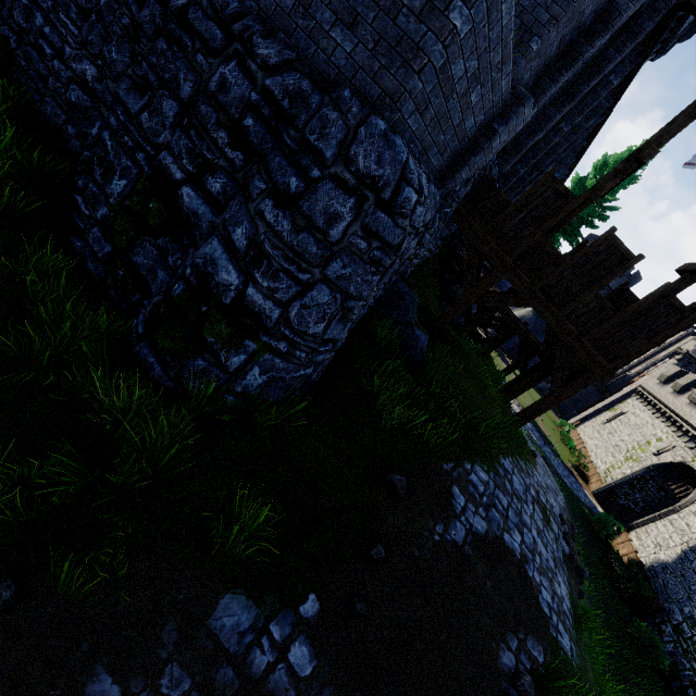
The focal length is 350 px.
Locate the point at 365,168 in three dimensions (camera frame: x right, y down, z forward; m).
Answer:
(0.21, -2.12, 4.10)

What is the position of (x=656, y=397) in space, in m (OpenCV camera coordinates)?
(27.87, 4.47, 31.45)

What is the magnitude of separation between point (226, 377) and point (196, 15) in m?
5.05

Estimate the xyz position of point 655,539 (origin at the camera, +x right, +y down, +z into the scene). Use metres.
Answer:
(18.13, 11.32, 20.53)

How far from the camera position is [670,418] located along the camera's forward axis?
28500mm

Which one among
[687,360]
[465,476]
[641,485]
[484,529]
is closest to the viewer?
[484,529]

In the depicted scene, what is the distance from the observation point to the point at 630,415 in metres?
32.8

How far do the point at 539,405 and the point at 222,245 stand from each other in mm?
9703

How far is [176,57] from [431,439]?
7.39m

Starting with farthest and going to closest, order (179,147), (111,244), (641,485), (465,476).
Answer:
(641,485), (465,476), (111,244), (179,147)

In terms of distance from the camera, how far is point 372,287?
199 inches

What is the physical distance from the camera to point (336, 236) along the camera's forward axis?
14.0 feet

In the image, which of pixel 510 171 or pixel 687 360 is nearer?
pixel 510 171

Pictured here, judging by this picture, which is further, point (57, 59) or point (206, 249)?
point (57, 59)

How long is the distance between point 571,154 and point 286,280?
75.6 feet

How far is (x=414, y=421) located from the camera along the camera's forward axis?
6.78 metres

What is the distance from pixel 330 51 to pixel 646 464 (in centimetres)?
3367

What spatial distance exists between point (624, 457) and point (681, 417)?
5.04 metres

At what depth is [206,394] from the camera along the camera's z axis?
4.57 m

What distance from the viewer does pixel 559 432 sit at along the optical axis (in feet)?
115

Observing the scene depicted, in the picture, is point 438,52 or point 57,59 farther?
point 57,59

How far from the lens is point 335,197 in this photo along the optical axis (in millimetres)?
4156

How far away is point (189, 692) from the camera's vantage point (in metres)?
3.11
